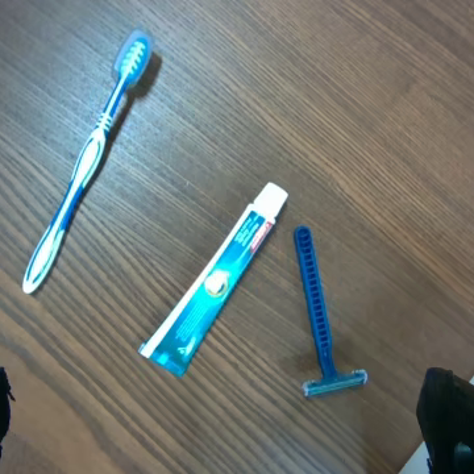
In the end effector's frame, what displacement reaches the blue-and-white toothbrush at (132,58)?
a) 2.1 in right / 2.2 in down / 8.9 in forward
b) 2.1 in right / 2.2 in up / 8.9 in forward
c) 2.1 in left / 2.2 in down / 8.9 in forward
d) 2.1 in left / 2.2 in up / 8.9 in forward
-> d
